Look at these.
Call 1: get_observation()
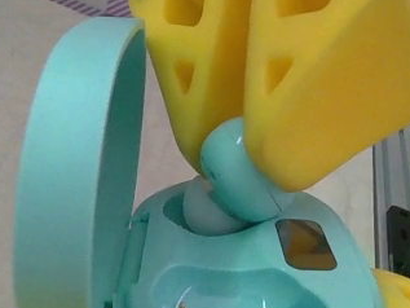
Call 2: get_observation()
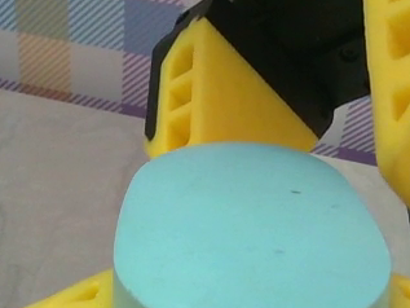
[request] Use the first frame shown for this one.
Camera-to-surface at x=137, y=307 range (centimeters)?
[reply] The depth is 6.8 centimeters.
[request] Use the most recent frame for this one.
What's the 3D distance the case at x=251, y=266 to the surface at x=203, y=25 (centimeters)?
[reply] Roughly 9.5 centimeters in a straight line.
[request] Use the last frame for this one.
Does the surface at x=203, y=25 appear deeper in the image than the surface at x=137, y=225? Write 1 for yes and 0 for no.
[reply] 1
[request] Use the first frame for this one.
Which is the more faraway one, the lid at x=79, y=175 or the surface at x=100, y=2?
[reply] The surface at x=100, y=2 is further.
